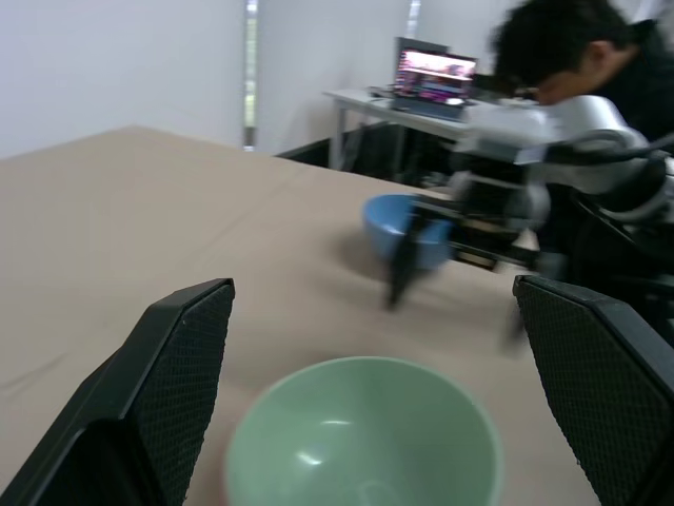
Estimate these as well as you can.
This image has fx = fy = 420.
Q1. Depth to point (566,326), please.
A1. ~8.1 cm

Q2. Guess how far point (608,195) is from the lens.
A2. ~32.6 cm

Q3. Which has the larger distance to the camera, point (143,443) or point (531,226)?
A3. point (531,226)

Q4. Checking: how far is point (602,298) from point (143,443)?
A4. ~8.2 cm

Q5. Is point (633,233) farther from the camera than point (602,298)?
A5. yes

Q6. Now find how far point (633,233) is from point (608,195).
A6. ~6.1 cm

